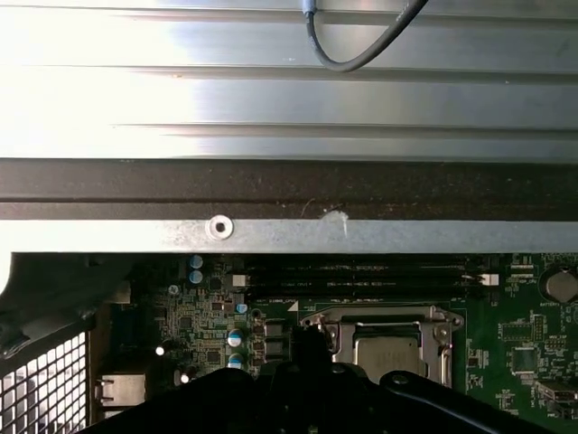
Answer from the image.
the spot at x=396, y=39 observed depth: 10 in
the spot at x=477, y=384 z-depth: 9 in
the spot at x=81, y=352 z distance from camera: 7 in
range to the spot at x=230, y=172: 3 in
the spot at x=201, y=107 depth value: 10 in
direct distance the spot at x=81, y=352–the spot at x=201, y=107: 7 in
